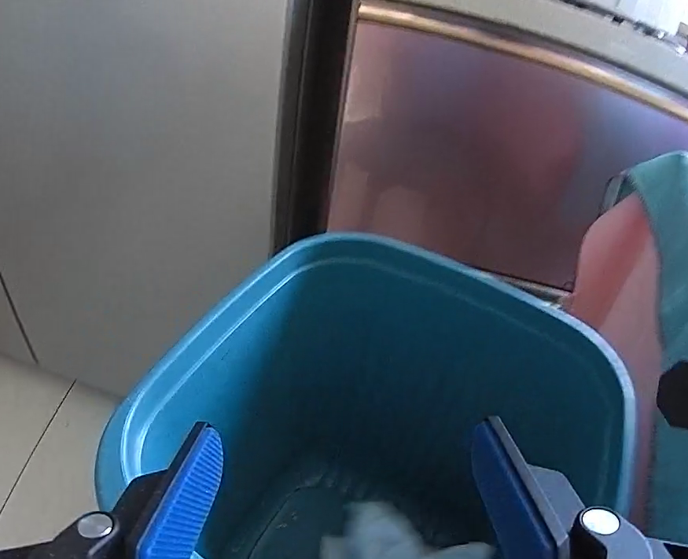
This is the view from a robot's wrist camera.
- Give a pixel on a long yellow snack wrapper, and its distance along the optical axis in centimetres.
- no long yellow snack wrapper in view
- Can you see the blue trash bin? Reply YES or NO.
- YES
